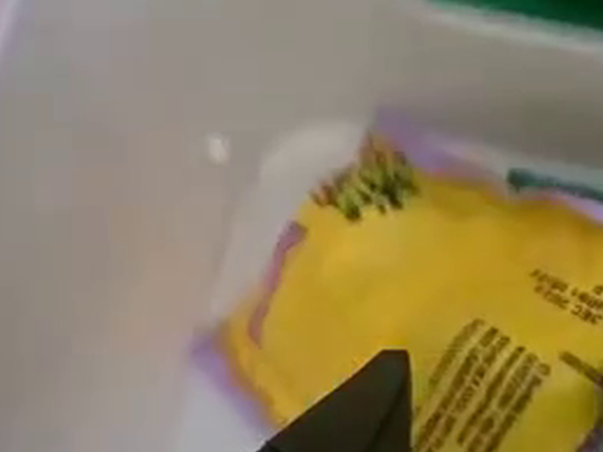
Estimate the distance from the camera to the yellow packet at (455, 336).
11.4cm

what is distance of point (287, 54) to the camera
12.5cm

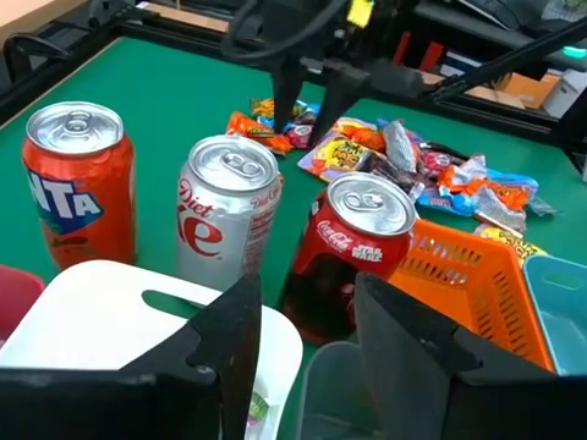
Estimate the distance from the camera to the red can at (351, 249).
22.6cm

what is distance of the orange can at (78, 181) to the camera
21.7cm

